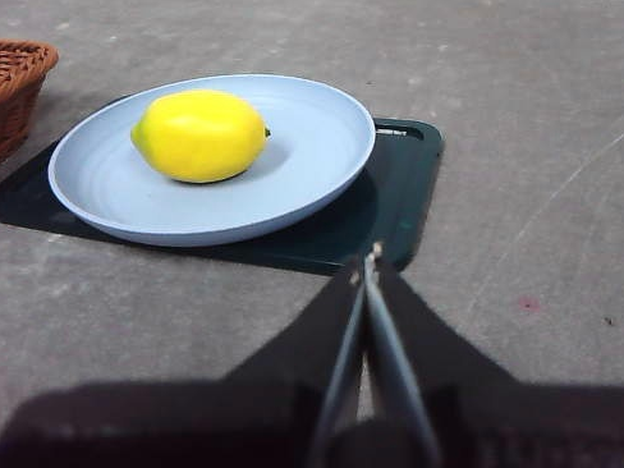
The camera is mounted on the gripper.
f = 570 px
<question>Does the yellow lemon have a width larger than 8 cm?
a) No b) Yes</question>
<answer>a)</answer>
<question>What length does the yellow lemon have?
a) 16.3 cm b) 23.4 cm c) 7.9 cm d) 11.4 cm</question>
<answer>c)</answer>
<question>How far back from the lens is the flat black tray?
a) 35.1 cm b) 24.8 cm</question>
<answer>a)</answer>
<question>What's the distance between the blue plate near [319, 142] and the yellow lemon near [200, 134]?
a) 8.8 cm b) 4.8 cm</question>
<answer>a)</answer>
